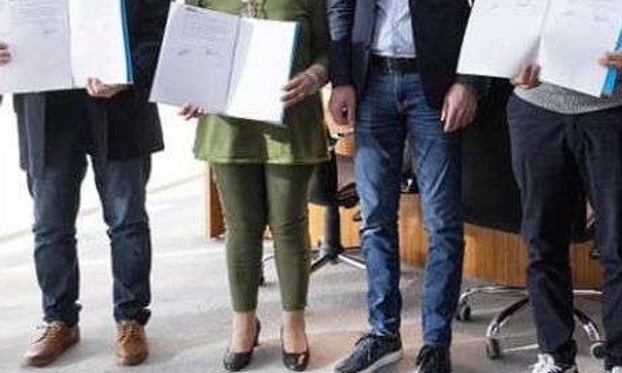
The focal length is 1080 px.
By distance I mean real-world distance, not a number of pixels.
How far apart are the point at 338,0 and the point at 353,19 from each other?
68mm

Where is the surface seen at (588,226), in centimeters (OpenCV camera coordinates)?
(83, 12, 319)

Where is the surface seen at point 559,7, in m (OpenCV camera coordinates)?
(0.58, -0.42, 2.48)

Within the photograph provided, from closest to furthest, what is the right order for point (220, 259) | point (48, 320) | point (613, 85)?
point (613, 85)
point (48, 320)
point (220, 259)

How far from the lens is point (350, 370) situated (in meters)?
3.15

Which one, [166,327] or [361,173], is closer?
[361,173]

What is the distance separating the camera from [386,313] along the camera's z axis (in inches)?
125

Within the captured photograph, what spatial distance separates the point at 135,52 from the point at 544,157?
48.7 inches

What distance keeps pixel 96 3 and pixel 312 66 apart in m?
0.61

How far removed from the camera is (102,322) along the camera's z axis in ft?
12.3

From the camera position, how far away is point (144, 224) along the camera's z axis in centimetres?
335

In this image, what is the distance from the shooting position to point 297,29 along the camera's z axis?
2.90 meters

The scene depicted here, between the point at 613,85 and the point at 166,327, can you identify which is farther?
the point at 166,327

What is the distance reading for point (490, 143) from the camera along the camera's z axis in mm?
3200

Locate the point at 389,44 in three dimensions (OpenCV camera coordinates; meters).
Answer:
(0.21, -0.38, 2.85)

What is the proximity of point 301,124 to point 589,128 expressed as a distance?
0.84m

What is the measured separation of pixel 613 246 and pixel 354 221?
5.93 feet

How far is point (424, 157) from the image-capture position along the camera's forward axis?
9.62ft

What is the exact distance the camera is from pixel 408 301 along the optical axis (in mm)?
3896

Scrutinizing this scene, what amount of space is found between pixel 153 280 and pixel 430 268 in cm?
151

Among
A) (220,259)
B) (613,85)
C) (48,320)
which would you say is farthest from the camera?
(220,259)

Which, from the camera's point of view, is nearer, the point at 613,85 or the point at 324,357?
the point at 613,85

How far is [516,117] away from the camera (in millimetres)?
2731
